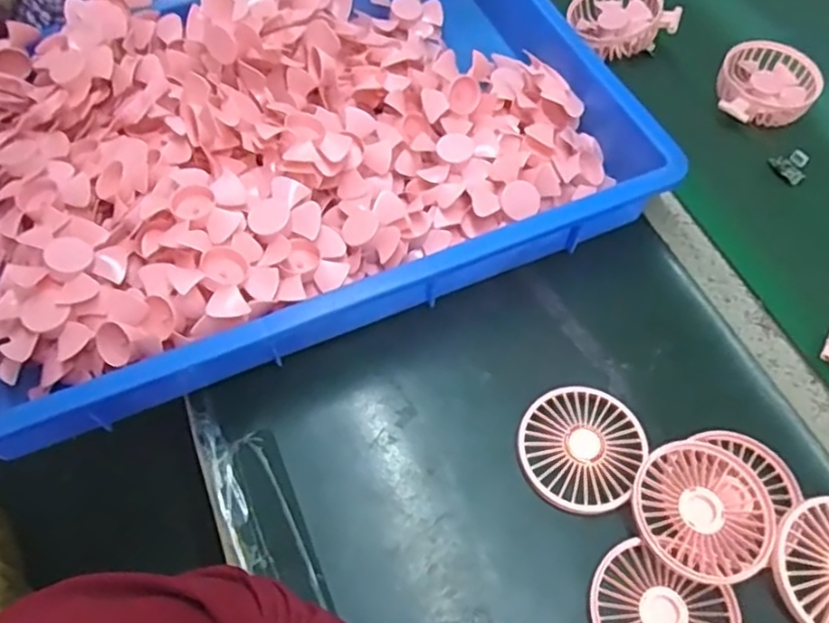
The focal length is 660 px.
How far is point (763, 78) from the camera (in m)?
0.619
